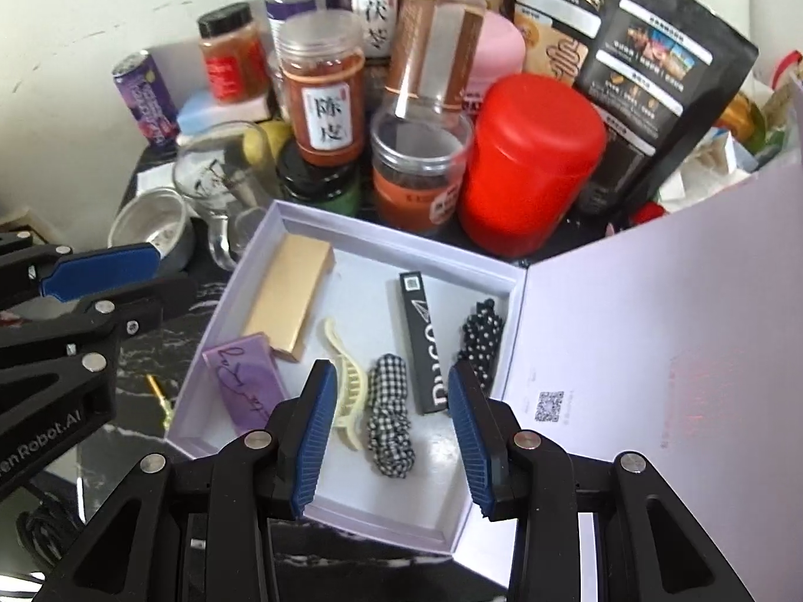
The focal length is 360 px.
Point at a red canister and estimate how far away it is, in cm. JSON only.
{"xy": [530, 161], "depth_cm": 23.1}
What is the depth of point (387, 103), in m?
0.243
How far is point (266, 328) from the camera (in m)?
0.268
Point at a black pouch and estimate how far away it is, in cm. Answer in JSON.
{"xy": [630, 43], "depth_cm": 20.1}
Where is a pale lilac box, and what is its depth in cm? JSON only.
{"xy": [258, 255], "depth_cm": 29.8}
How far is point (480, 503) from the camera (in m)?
0.069
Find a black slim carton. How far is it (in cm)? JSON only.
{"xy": [424, 344], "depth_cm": 27.8}
